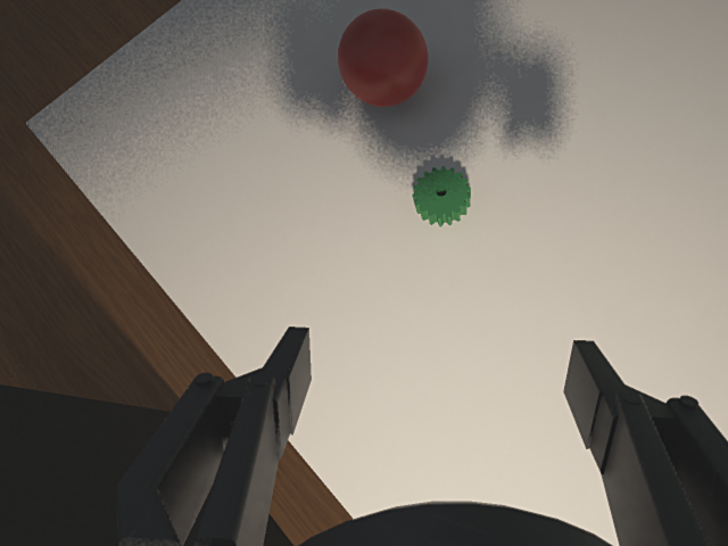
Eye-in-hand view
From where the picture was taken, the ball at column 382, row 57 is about 35.0 cm away.
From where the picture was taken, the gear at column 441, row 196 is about 37.0 cm away.
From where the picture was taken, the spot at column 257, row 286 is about 37.7 cm away.
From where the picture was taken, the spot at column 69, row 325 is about 125.2 cm away.
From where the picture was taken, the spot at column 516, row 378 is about 31.6 cm away.
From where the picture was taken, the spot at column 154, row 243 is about 40.8 cm away.
